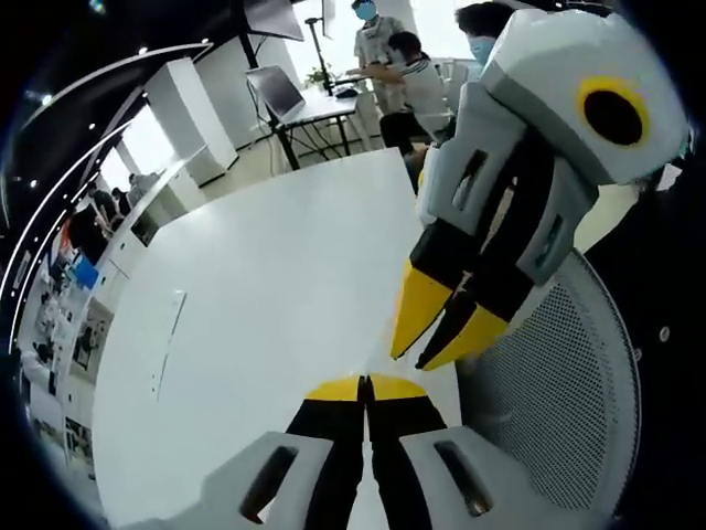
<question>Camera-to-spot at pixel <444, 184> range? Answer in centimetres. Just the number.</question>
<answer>8.6</answer>
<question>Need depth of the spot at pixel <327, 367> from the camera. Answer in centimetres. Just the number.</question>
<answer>27.2</answer>
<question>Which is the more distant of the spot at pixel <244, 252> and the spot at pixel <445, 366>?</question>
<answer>spot at pixel <244, 252></answer>
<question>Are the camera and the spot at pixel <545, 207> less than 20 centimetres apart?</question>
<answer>Yes.</answer>
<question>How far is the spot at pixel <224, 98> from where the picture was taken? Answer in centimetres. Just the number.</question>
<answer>311.9</answer>
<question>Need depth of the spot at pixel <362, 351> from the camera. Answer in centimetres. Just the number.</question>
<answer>27.7</answer>
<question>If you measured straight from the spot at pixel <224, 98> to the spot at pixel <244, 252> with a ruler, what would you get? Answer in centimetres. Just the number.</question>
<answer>485.5</answer>
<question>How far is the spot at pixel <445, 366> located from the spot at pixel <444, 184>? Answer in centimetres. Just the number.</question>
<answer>22.9</answer>
